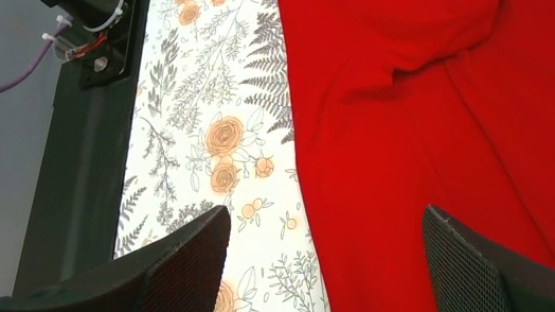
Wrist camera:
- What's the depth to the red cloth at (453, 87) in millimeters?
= 313
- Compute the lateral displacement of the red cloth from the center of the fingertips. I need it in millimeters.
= right: 95
